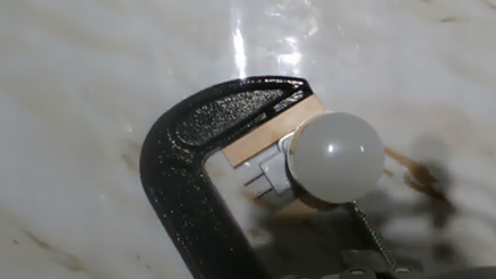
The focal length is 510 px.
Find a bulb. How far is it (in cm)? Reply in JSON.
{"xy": [335, 159], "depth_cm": 26.4}
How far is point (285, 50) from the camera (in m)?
0.370
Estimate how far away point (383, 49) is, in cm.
37.2
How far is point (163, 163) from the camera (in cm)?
36.0
